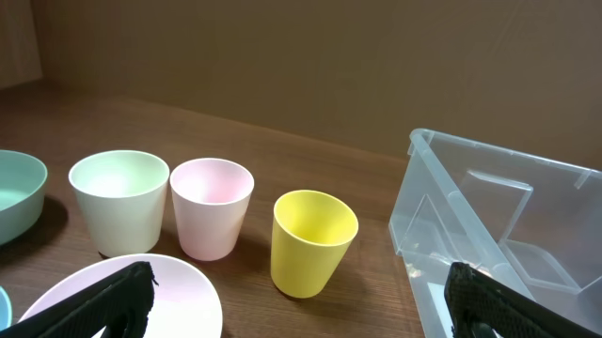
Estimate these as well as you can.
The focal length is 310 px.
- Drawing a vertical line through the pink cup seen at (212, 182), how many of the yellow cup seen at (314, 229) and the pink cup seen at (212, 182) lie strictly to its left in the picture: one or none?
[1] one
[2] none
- [2] none
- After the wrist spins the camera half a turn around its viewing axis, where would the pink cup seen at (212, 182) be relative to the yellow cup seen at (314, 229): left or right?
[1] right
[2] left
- [1] right
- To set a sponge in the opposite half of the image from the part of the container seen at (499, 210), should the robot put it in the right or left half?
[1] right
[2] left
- [2] left
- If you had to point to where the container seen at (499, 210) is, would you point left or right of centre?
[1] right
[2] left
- [1] right
